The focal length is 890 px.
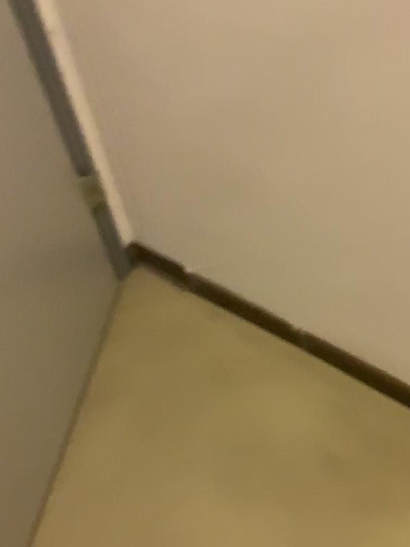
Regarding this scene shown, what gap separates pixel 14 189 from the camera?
48.7 inches

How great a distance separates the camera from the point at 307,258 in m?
1.29

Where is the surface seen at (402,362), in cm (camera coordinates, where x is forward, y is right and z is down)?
(133, 30, 14)

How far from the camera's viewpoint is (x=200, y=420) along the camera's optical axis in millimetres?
1450

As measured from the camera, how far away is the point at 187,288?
1605mm

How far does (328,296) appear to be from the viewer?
133 cm

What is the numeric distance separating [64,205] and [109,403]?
1.12 feet

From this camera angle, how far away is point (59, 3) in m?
1.24

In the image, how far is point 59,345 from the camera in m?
1.42

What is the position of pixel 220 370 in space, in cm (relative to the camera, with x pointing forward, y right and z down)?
(150, 3, 16)

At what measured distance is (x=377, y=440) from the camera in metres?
1.37

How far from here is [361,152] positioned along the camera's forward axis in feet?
3.44

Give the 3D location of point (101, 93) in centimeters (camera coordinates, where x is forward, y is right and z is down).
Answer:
(133, -15, -26)
